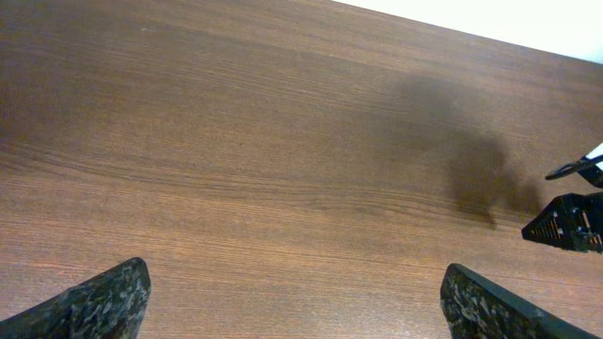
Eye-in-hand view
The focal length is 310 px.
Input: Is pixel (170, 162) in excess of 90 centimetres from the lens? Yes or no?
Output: no
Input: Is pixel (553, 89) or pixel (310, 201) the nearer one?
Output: pixel (310, 201)
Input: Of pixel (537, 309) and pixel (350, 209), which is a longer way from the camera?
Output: pixel (350, 209)
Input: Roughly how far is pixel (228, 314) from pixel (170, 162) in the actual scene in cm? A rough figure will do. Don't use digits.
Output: twenty centimetres
